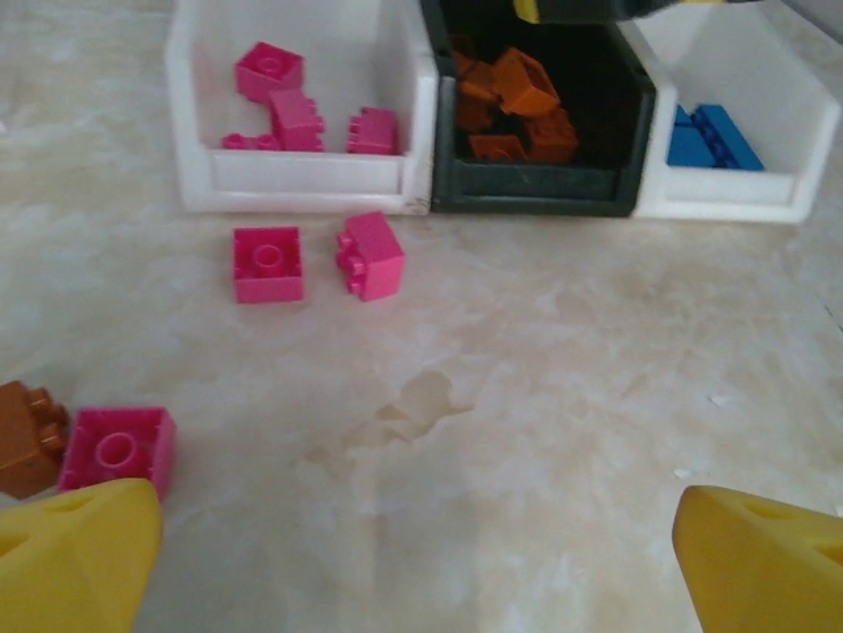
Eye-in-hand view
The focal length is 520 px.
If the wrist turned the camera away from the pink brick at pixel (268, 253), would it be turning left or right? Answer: Right
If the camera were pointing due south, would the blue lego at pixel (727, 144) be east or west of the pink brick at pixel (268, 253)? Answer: West
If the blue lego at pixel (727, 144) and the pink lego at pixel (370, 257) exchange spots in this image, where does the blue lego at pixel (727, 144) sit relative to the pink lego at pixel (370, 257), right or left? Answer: Left
